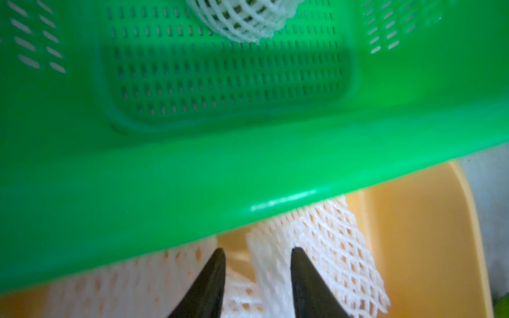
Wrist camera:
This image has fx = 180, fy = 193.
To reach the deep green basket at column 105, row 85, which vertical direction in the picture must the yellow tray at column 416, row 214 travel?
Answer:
up
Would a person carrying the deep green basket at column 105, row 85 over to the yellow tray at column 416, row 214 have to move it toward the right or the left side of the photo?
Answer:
right
